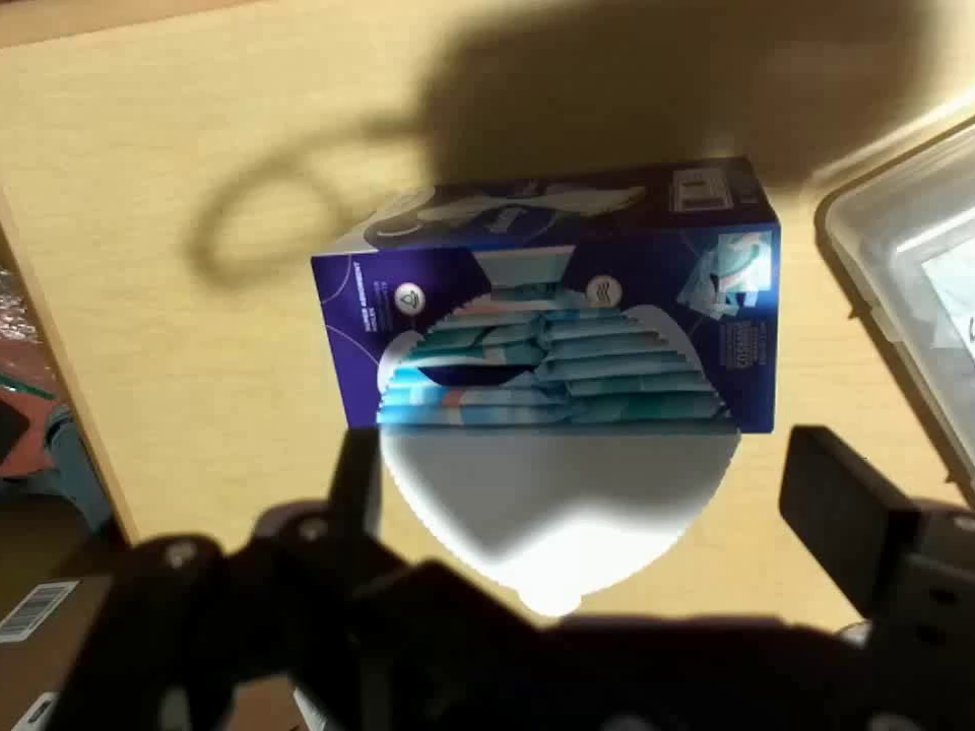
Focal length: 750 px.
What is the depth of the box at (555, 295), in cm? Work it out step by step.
Actual size: about 20.0 cm
Endpoints: (319, 295), (778, 295)
Size in pixels = 778 - 319 = 459 px
Distance from the camera = focal length * actual size / size in pixels = 750 * 20.0 / 459 = 32.7 cm
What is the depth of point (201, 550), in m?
0.108
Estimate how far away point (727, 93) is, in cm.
39.3
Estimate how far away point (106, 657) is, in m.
0.088
